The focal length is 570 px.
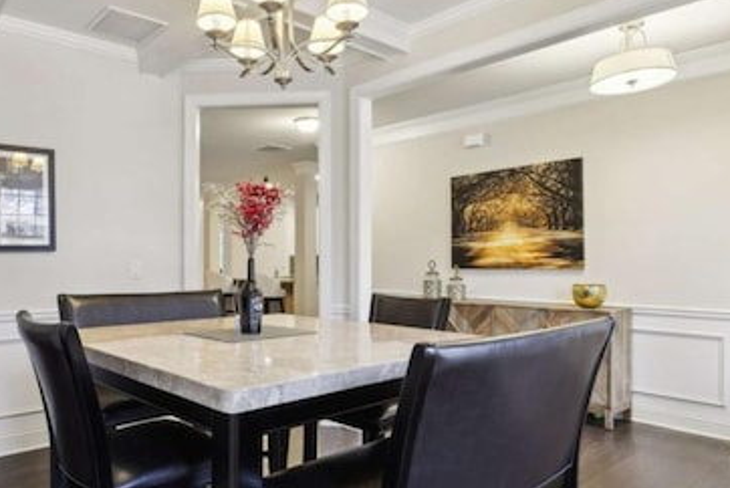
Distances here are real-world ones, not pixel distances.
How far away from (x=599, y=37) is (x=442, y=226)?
7.44ft

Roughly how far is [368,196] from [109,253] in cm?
177

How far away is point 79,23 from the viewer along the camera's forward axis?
3193mm

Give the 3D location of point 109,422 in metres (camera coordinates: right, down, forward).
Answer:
(-0.99, 0.70, 2.08)

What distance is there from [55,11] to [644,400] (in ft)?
15.3

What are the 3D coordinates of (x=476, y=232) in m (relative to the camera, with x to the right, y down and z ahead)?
(0.95, -0.09, 5.39)

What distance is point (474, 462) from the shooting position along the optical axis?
1.31 meters

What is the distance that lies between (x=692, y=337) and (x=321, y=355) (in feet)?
11.7

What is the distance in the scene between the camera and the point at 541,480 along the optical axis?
1631 millimetres

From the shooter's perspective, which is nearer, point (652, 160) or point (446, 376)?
point (446, 376)

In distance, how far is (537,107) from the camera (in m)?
5.03

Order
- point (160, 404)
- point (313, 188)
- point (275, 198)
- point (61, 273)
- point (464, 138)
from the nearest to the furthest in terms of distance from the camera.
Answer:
point (160, 404) < point (275, 198) < point (61, 273) < point (464, 138) < point (313, 188)

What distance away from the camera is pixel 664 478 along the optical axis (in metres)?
3.31

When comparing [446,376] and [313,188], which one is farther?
[313,188]

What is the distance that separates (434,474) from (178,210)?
3.14 metres

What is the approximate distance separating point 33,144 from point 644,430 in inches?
174

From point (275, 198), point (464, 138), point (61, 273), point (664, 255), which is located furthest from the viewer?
point (464, 138)

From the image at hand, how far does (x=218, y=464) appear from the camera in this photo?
1.23 m

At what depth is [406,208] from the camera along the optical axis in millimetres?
6007

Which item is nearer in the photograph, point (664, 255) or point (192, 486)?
point (192, 486)

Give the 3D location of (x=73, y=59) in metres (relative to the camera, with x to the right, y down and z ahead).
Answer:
(-1.85, -1.17, 3.40)

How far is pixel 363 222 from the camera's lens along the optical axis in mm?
3909

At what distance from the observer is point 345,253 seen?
3.92 m
